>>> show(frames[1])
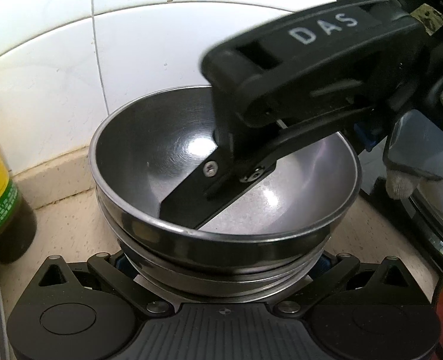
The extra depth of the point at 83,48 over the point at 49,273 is 8.6 cm.
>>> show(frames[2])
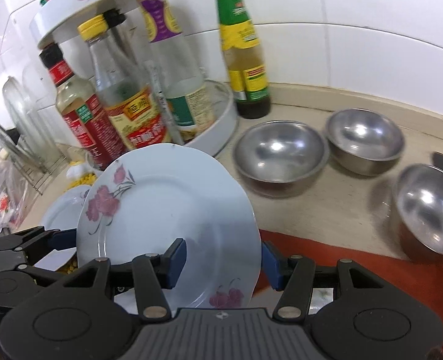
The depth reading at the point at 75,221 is 30.5 cm.
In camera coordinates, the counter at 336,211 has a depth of 23.2 cm.
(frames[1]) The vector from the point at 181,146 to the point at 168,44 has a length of 12.1 cm.
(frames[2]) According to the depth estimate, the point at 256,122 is 38.7 cm from the camera.
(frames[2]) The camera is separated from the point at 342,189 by 24.9 cm.
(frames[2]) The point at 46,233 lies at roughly 15.4 cm from the camera.
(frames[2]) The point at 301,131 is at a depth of 26.8 cm.
